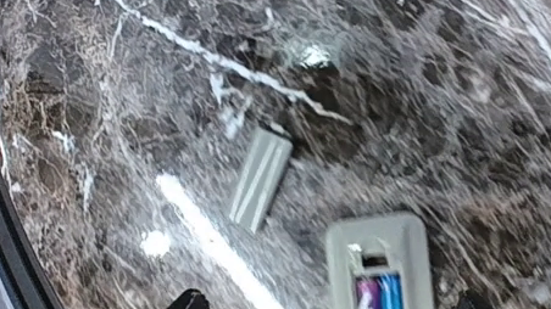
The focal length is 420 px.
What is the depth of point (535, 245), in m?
0.186
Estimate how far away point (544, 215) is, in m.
0.189
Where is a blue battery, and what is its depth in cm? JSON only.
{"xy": [388, 282], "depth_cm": 17.9}
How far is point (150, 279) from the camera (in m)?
0.228
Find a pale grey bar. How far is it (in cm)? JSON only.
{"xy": [270, 152], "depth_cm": 23.3}
